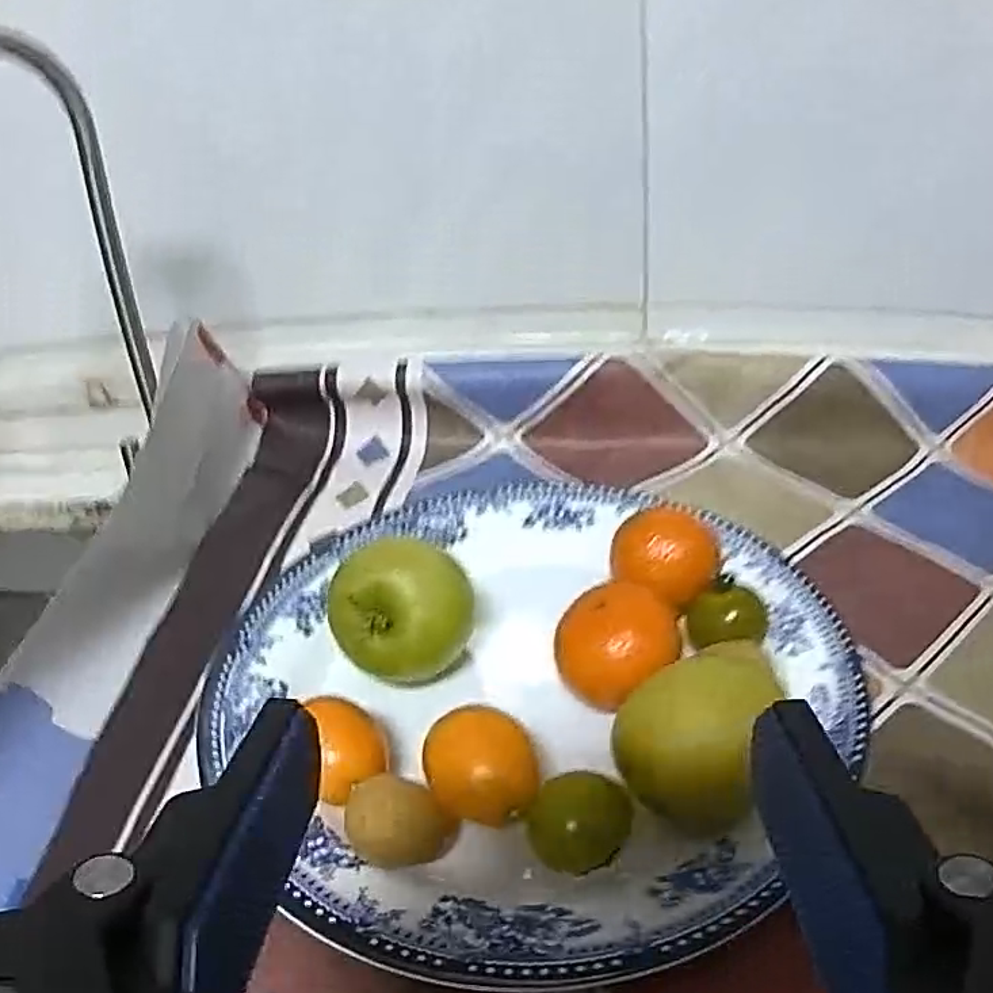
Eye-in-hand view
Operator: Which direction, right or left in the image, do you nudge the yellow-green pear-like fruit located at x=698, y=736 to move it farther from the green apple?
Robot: Right
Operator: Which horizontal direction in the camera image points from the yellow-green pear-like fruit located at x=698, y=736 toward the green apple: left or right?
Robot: Left
